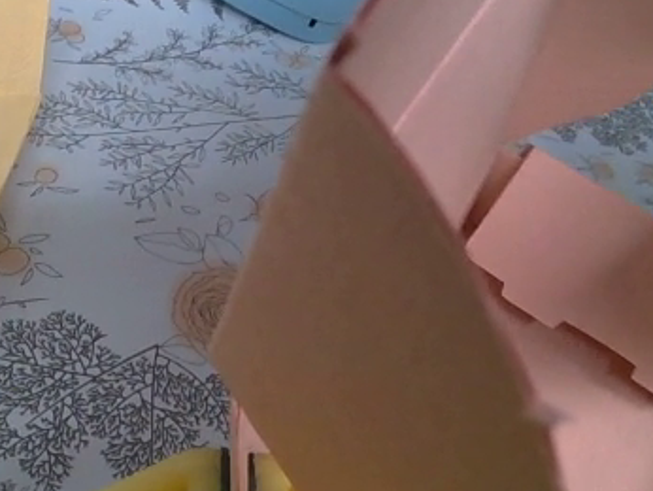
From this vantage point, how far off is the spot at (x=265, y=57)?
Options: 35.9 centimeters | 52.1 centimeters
35.9 centimeters

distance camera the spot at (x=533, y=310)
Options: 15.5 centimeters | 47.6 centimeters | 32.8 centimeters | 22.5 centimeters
22.5 centimeters

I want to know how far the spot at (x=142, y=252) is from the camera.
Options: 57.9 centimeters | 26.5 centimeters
26.5 centimeters

